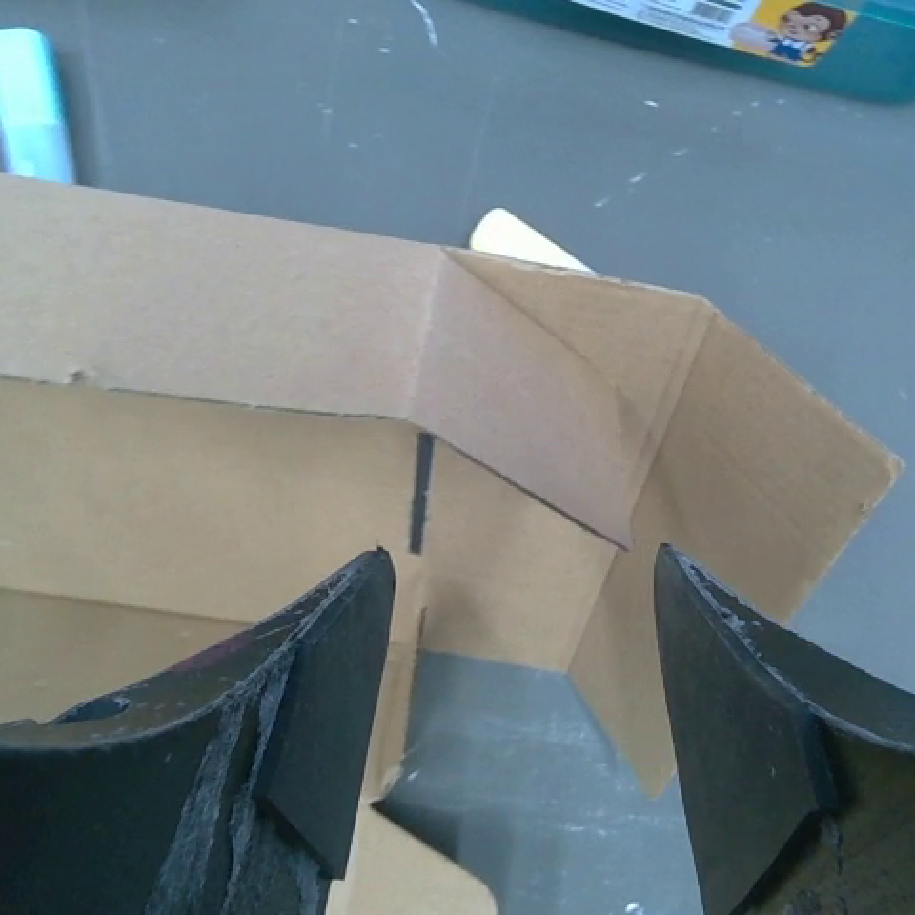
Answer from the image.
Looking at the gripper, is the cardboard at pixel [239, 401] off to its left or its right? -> left
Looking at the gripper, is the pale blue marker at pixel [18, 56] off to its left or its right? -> left
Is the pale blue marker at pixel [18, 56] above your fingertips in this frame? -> yes
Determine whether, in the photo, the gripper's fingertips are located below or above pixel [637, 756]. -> above
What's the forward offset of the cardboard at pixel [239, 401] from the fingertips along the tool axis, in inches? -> 0.8 inches
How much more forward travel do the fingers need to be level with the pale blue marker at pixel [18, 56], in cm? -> 24.9 centimetres
